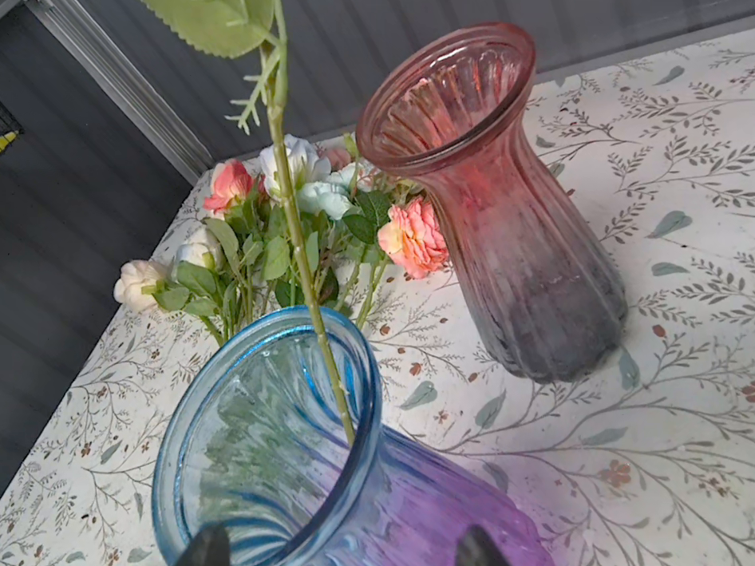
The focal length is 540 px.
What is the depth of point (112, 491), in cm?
56.9
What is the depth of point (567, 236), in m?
0.313
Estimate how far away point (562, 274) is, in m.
0.316
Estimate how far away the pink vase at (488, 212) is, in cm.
33.2
